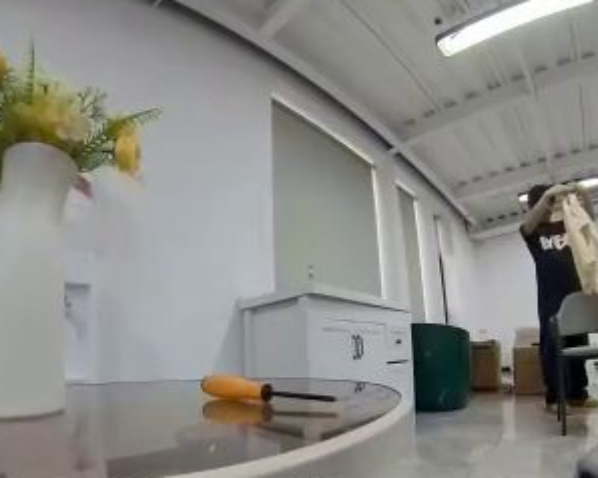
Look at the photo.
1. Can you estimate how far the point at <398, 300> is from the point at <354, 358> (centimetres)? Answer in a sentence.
Measured point to point, the point at <354, 358> and the point at <398, 300> are 181.0 cm apart.
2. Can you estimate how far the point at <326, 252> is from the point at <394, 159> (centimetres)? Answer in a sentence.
Measured point to point, the point at <394, 159> and the point at <326, 252> are 199.1 cm apart.
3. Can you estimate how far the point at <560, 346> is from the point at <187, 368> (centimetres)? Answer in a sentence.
Measured point to point, the point at <187, 368> and the point at <560, 346> are 199.7 cm apart.
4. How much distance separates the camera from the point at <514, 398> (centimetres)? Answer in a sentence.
The point at <514, 398> has a depth from the camera of 213.2 cm.
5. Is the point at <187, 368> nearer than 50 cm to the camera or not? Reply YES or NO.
NO.
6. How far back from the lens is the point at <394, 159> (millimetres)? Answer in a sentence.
In this image, the depth of the point at <394, 159> is roughly 3768 mm.
